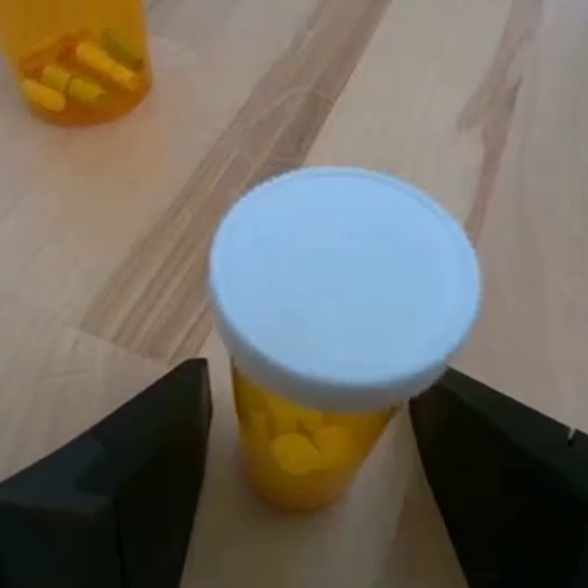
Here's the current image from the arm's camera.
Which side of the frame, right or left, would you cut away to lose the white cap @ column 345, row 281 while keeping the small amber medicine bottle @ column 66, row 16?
right
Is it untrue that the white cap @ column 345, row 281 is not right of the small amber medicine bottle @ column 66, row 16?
yes
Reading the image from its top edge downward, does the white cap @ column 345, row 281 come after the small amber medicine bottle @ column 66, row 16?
yes
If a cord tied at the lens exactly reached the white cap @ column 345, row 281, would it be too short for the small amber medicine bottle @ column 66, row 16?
yes
